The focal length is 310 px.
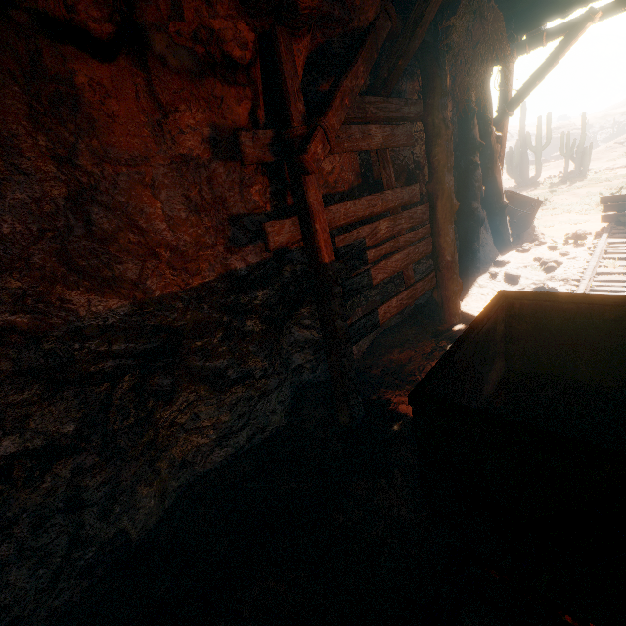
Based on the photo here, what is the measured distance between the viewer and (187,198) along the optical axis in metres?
2.49

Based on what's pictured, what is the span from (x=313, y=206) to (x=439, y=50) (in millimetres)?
2932

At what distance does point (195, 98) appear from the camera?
2.34 meters

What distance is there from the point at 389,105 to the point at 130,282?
3362 millimetres

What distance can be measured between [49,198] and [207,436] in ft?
8.43

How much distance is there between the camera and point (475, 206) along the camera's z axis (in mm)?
5871

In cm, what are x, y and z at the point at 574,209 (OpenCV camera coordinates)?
(1033, -407, 1235)

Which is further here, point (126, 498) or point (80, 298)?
point (126, 498)

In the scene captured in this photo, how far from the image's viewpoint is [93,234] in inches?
87.3

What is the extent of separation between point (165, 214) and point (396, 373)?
11.1ft

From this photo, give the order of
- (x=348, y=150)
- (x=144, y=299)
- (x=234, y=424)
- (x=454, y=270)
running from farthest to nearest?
(x=454, y=270)
(x=234, y=424)
(x=348, y=150)
(x=144, y=299)

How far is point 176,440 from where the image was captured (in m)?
3.16

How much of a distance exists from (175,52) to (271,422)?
3.53 metres

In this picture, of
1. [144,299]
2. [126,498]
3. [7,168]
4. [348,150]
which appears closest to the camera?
[7,168]

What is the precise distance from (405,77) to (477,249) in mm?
3329

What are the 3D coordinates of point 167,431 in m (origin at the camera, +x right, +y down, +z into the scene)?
(-1.42, 1.16, 3.06)

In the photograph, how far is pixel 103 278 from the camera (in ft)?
7.65

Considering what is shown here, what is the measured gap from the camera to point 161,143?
2.24m

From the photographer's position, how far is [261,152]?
2516 mm

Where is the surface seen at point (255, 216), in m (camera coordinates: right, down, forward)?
(-0.53, -0.90, 2.91)

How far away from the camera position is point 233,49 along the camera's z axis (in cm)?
215

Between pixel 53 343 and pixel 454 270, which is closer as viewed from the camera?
pixel 53 343

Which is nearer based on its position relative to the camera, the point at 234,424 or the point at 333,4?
the point at 333,4
